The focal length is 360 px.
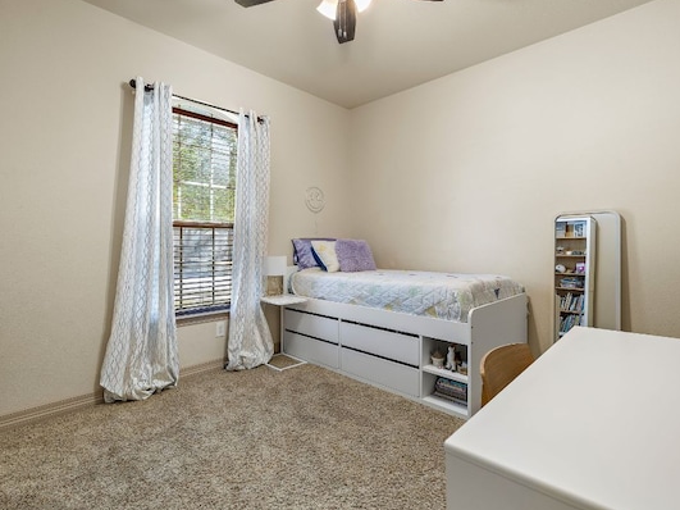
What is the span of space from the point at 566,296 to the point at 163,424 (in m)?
2.91

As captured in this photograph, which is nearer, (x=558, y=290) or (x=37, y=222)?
(x=37, y=222)

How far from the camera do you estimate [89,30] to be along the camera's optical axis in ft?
7.99

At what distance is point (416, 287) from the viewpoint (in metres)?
2.48

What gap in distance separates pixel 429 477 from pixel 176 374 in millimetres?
1953

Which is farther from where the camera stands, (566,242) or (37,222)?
(566,242)

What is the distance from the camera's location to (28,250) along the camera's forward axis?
2245mm

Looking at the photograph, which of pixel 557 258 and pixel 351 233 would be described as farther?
pixel 351 233

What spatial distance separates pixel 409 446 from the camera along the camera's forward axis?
6.29ft

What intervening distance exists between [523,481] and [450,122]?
3363 millimetres

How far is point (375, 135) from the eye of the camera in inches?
159

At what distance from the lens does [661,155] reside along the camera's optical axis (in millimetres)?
2333

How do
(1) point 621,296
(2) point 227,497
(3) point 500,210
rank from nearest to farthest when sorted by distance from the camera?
(2) point 227,497, (1) point 621,296, (3) point 500,210

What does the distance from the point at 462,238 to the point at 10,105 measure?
3.41m

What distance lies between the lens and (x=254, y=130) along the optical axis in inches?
125

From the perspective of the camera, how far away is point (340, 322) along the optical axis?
296cm

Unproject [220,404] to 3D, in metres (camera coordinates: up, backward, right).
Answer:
(-1.00, -2.45, -0.80)

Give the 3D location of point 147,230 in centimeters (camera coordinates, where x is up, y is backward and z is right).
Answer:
(18, -259, -138)

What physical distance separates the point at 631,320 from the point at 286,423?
2458mm

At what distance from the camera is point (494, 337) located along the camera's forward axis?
2419 millimetres

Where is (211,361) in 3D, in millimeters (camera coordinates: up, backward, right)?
(-909, -3094, -1089)

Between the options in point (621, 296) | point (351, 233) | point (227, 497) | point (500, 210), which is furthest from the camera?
point (351, 233)

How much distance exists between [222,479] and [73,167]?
7.04 ft
